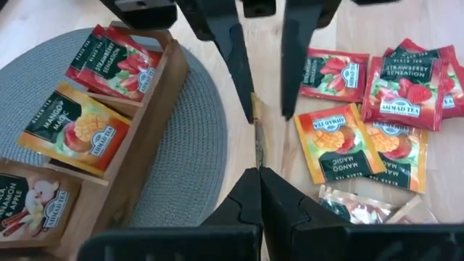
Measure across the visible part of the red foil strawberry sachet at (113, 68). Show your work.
Physical span ≈ 6.9 cm
Edges: (100, 93), (130, 37)
Apparent span = √((130 − 100)² + (93 − 37)²) = 64 px
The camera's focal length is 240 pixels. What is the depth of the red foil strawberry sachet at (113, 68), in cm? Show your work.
Depth = focal length × physical span ÷ apparent span = 240 × 6.9 ÷ 64 = 25.9 cm
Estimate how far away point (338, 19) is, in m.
0.291
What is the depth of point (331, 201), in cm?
20.1
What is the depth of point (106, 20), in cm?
34.4
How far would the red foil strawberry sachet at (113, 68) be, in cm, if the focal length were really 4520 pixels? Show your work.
Depth = focal length × physical span ÷ apparent span = 4520 × 6.9 ÷ 64 = 487.3 cm
